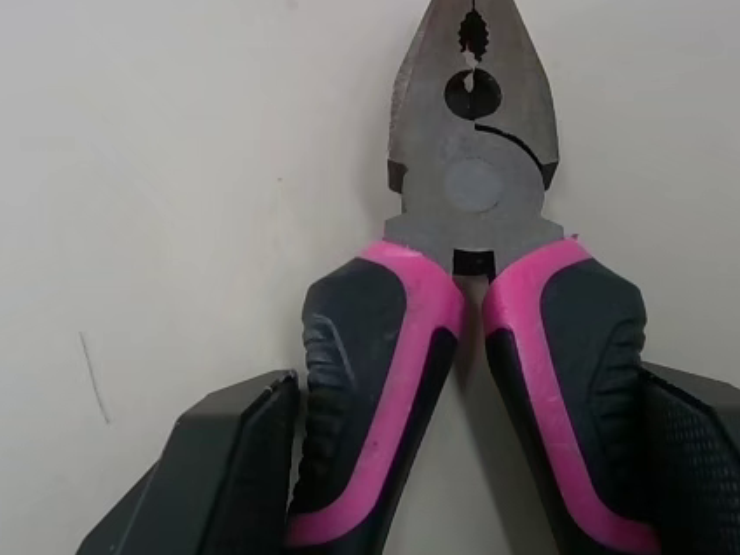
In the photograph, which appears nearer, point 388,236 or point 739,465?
point 739,465

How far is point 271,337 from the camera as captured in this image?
0.350 feet

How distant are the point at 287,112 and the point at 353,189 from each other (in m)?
0.019

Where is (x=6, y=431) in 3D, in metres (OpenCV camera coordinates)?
(-0.053, 0.023, 0.100)

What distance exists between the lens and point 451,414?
0.337ft

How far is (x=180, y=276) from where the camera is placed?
0.111m

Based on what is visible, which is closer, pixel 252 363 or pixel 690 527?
pixel 690 527

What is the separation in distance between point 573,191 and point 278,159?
5.1cm

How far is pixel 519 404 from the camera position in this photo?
0.288ft

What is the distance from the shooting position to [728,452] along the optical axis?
0.065 m

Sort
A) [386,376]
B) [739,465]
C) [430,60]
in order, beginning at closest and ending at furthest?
[739,465], [386,376], [430,60]

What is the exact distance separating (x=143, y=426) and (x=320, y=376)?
32 millimetres

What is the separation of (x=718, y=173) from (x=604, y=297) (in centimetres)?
4.7

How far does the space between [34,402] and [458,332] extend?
63 millimetres

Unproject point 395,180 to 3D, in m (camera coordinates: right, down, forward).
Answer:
(0.004, -0.015, 0.110)

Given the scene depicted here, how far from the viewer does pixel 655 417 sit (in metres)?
0.081

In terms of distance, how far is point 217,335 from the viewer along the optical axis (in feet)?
0.351

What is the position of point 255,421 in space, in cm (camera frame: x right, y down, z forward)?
(-1.3, 1.6, 7.6)

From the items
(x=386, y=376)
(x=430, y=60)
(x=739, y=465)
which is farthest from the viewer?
(x=430, y=60)

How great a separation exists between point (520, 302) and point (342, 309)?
0.078 feet

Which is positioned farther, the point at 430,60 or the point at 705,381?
the point at 430,60

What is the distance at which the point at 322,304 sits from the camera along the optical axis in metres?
0.091

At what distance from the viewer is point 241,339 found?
107mm
